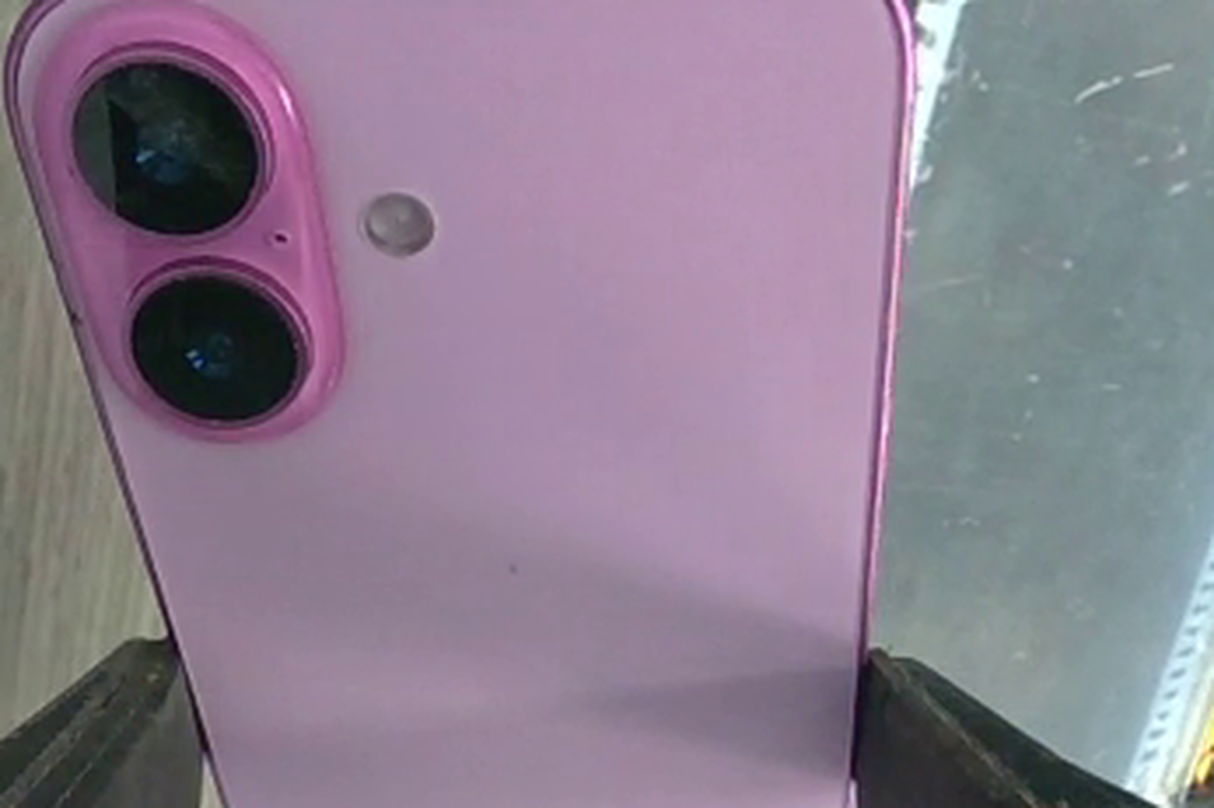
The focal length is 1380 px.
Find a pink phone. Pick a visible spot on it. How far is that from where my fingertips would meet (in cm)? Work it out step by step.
Where the fingertips would meet: pixel (532, 673), depth ≈ 14.9 cm
Pink phone: pixel (470, 236), depth ≈ 11.0 cm
Ahead = object depth - fingertip depth = 11.0 - 14.9 = -3.9 cm
Right of the fingertips ≈ -0.4 cm
Down from the fingertips ≈ -4.0 cm
Straight-line distance = √(ahead² + right² + down²) = √((-3.9)² + (-0.4)² + (-4.0)²) = 5.6 cm
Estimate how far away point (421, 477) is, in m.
0.124
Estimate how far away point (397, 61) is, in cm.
10.2
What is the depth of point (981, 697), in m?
0.472
